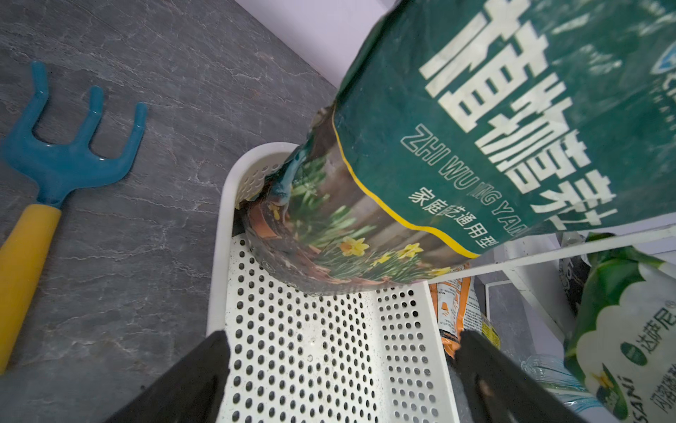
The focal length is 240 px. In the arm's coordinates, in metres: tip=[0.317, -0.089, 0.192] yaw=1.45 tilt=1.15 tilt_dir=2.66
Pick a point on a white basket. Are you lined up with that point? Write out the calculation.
White basket: pixel (339, 359)
Going straight down, the gripper lands at: (217, 355)
Error right in the picture ≈ 0.134 m
Error up in the picture ≈ -0.001 m
Picture right, in the arm's axes = (cos(yaw), sin(yaw)) = (cos(1.45), sin(1.45)) = (0.121, 0.993)
Picture up, in the arm's axes = (-sin(yaw), cos(yaw)) = (-0.993, 0.121)
Move = error right × picture right + error up × picture up = 0.134 × (0.121, 0.993) + (-0.001) × (-0.993, 0.121) = (0.017, 0.133) m
Goal = tip + move = (0.317, -0.089) + (0.017, 0.133) = (0.334, 0.044) m
Length of the move = √(0.017² + 0.133²) = 0.134 m
Lined up (within 0.02 m)? 0.134 ≥ 0.02, so no
